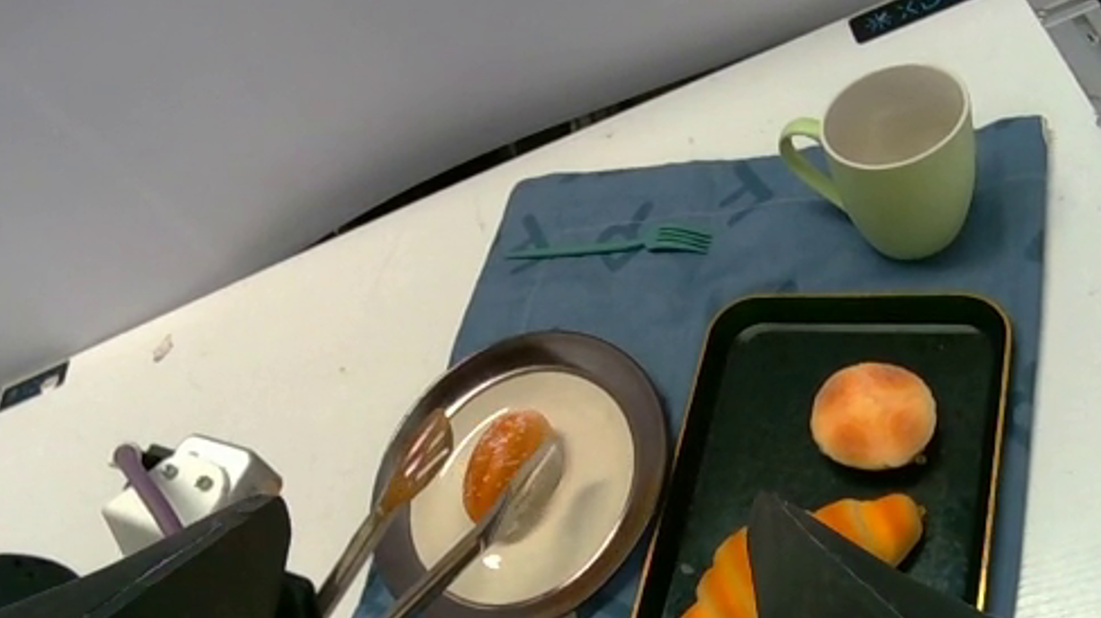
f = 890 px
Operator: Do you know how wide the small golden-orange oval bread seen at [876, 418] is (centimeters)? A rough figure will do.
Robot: 6 centimeters wide.
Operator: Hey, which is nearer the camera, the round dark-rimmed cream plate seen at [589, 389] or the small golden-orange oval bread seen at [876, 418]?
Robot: Pretty sure it's the small golden-orange oval bread.
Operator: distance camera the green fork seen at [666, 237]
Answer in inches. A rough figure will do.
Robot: Looks like 26 inches.
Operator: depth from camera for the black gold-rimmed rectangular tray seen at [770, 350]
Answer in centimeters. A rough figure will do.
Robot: The black gold-rimmed rectangular tray seen at [770, 350] sits about 58 centimeters away.
